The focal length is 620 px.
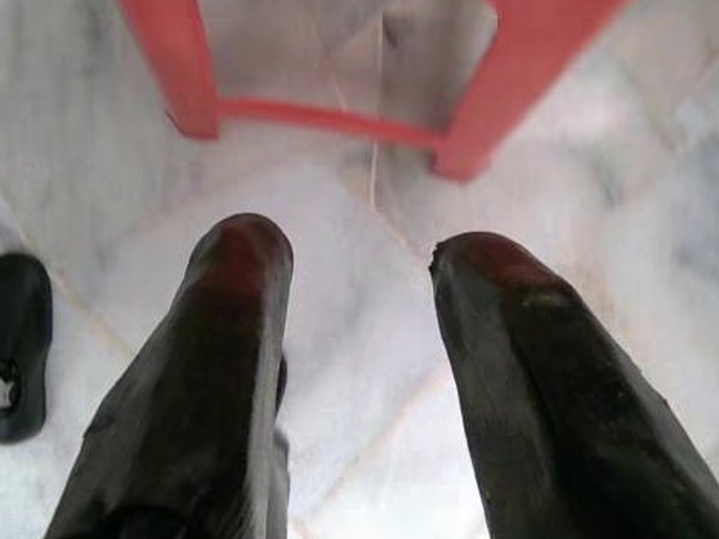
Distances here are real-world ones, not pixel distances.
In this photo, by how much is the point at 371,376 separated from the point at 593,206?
0.31m

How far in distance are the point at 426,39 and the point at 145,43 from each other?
0.36m

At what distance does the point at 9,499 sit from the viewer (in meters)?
0.64

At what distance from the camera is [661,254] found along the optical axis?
68.7 cm

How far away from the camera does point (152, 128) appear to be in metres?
0.64

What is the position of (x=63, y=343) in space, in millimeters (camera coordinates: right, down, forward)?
(-316, 78, 641)

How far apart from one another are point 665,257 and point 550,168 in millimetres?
162

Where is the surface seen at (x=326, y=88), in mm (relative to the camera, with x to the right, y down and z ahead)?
(-38, -197, 654)

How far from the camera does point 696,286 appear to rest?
0.69 meters

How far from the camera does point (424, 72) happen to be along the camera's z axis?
65.9cm

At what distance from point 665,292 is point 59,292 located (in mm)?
658

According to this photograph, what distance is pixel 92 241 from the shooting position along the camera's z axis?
25.16 inches

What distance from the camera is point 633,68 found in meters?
0.68

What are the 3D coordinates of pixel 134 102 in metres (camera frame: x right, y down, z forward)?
(-0.245, -0.181, 0.640)

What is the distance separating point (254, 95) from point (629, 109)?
1.354 feet

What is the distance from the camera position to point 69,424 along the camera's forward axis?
64.3 centimetres

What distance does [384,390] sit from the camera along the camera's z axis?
2.172ft

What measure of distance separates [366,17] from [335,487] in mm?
504
